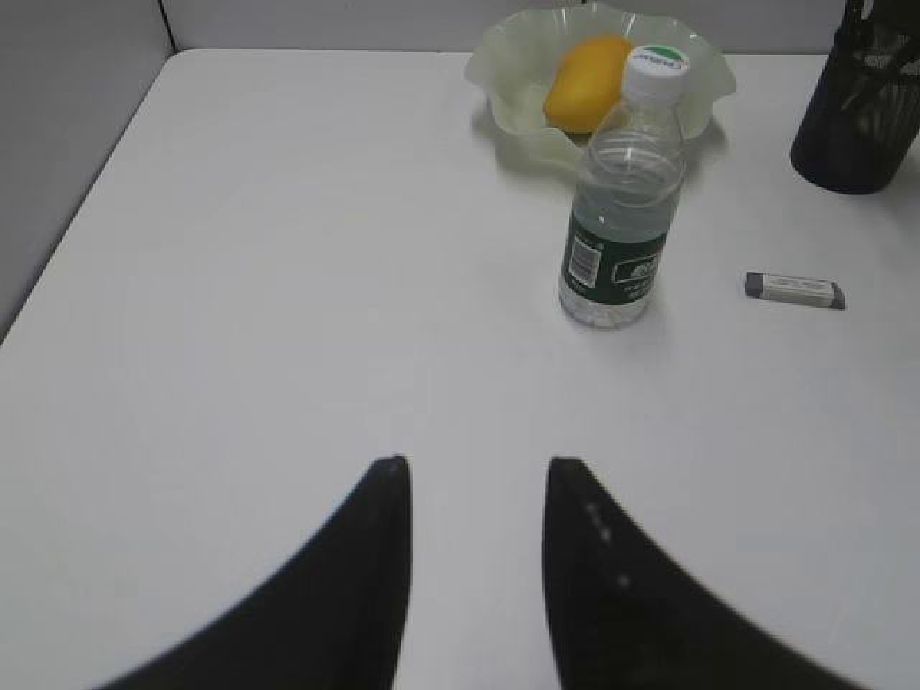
Input: Looking through the camera, how would the pen holder at (860,122) have to move, left/right, up/down and forward/back, to end up at the bottle at (630,168)?
Output: left: 194 millimeters; down: 60 millimeters; back: 133 millimeters
Input: If the fingers spread to 30 millimeters, is the bottle narrow enough for them?
Output: no
